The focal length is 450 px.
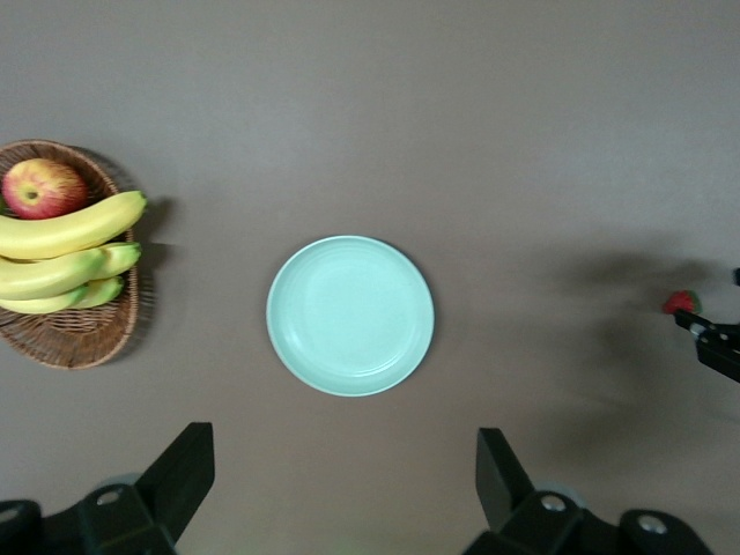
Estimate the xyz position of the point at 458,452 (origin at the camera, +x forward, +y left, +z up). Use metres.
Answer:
(0.587, -0.111, -0.224)

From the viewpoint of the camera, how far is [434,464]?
1.946 feet

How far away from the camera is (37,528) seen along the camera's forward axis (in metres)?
0.098

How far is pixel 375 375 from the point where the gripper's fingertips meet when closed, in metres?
0.398

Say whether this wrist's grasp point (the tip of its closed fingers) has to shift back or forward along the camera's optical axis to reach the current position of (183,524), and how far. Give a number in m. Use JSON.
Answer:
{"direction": "back", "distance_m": 0.035}

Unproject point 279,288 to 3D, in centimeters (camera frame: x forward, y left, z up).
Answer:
(53.9, 11.3, -0.7)

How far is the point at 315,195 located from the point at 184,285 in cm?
20.3

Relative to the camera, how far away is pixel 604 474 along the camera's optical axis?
57.8cm

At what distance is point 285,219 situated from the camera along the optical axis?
0.539m

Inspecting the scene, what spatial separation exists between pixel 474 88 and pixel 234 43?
0.274 meters

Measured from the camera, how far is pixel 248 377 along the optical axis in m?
0.587

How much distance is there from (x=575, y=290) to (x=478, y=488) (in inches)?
17.44

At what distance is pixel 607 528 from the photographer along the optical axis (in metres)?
0.102

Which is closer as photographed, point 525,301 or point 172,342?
point 525,301

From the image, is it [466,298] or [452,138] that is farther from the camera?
[466,298]

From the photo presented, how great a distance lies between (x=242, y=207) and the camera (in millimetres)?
540

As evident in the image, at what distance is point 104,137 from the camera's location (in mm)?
532

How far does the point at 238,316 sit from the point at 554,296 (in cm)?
39.1

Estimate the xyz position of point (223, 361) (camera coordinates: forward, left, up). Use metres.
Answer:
(0.584, 0.196, -0.103)

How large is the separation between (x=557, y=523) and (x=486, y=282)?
1.491 ft

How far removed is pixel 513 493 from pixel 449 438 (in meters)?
0.497

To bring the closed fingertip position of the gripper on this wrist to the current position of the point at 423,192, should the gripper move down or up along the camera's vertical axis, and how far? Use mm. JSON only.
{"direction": "up", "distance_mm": 167}

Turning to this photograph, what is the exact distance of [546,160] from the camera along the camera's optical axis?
504 mm

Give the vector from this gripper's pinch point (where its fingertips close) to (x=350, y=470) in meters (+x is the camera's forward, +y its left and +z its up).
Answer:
(0.440, 0.020, -0.192)
